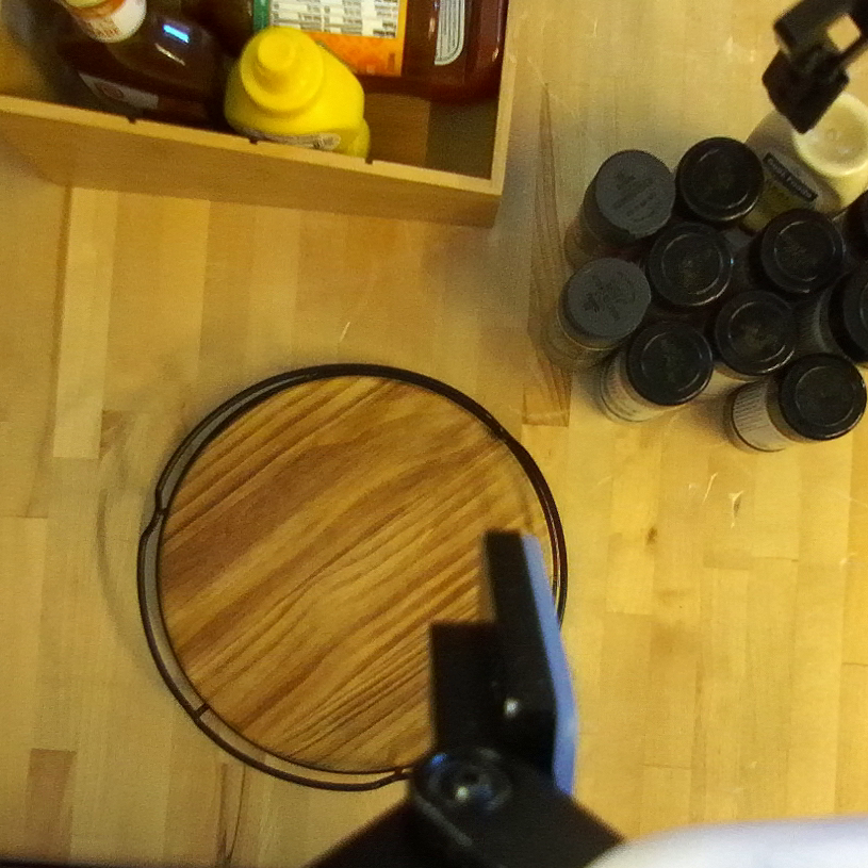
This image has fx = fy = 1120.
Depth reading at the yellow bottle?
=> Approx. 0.538 m.
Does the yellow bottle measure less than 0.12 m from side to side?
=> Yes.
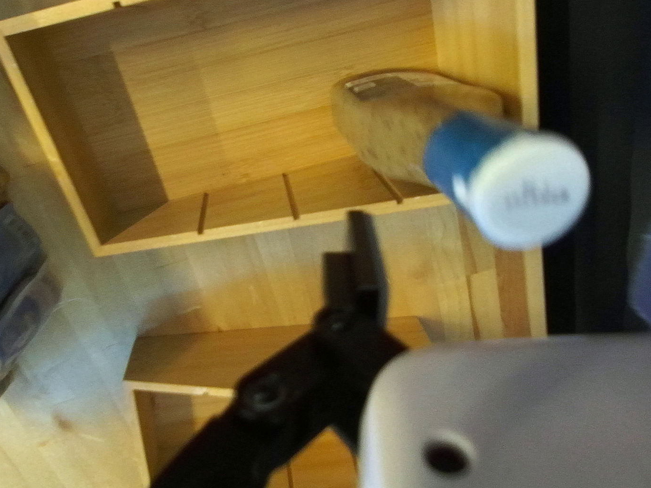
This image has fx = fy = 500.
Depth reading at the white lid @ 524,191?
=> Approx. 0.172 m.
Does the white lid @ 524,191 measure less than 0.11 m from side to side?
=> Yes.
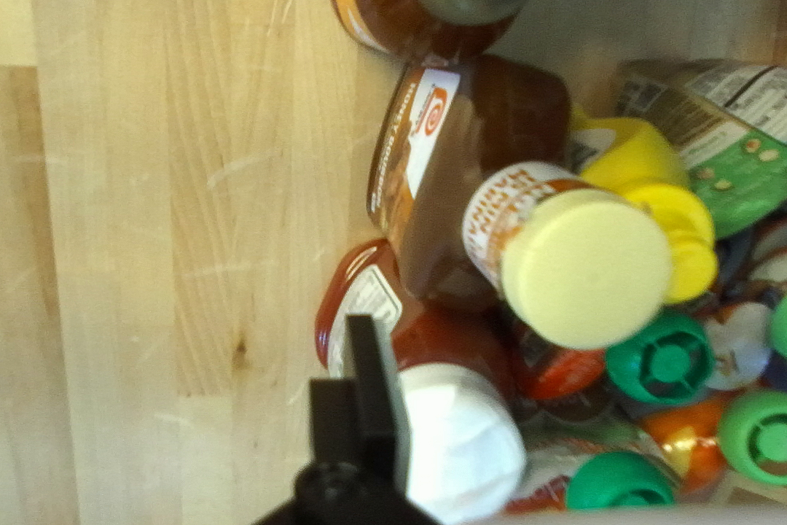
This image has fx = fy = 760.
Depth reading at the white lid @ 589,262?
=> Approx. 0.169 m.
